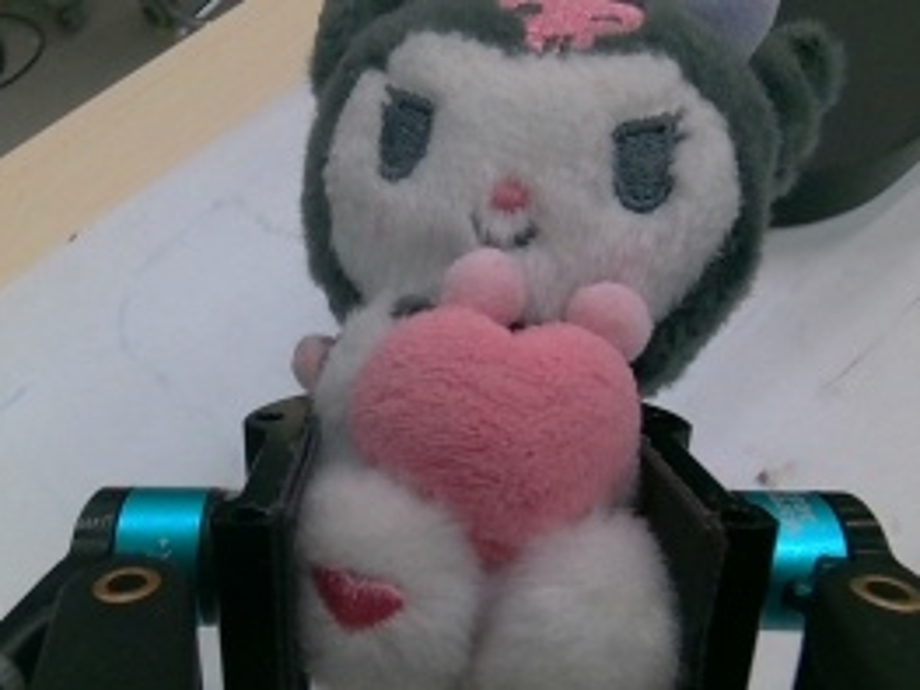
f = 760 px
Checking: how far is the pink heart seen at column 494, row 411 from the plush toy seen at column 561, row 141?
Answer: Roughly 3.0 centimetres
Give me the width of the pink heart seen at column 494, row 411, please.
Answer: Roughly 2.5 centimetres
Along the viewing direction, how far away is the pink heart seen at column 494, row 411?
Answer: Roughly 6.6 centimetres
